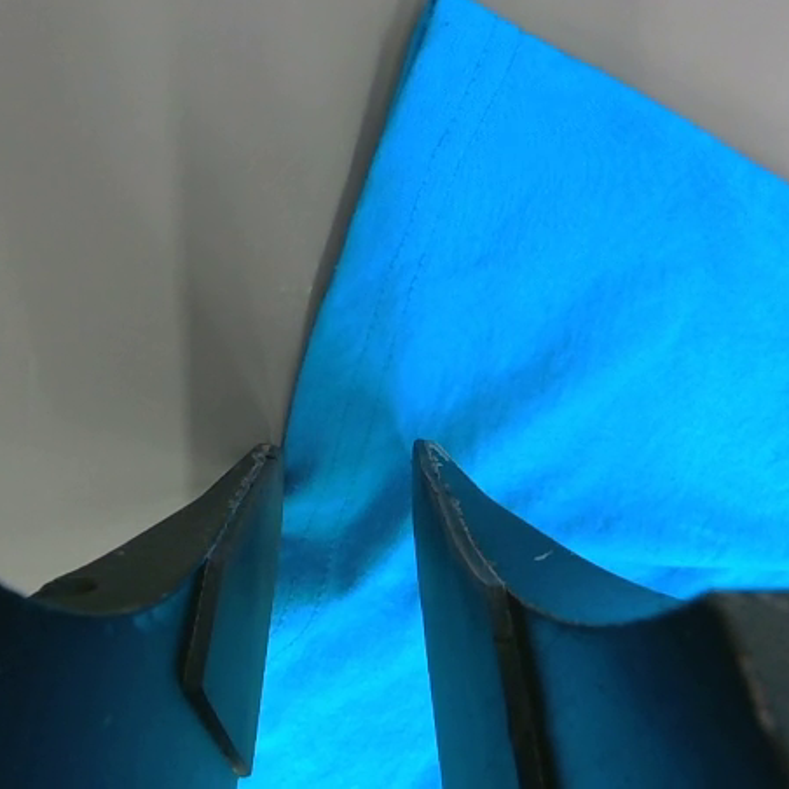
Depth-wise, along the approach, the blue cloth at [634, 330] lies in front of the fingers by 33 mm.
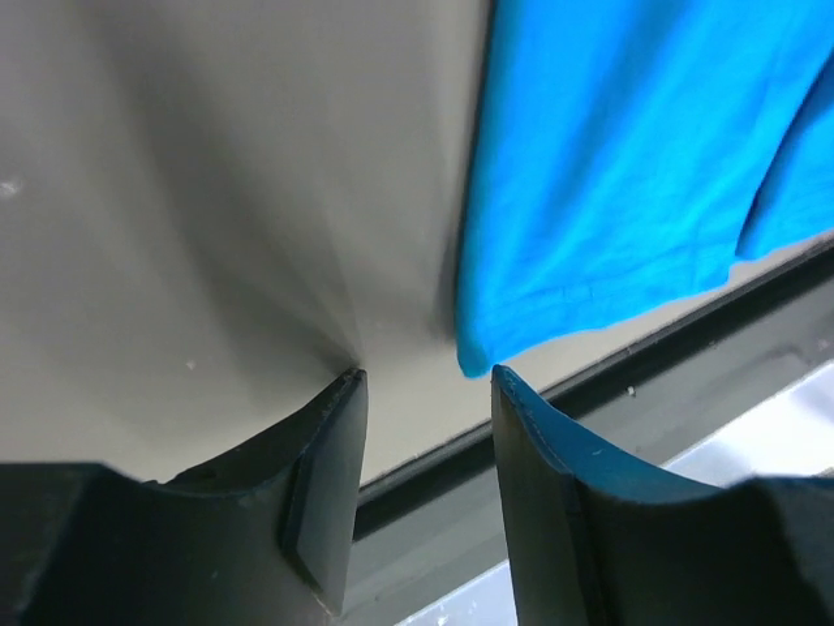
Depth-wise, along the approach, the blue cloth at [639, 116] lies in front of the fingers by 38 mm.
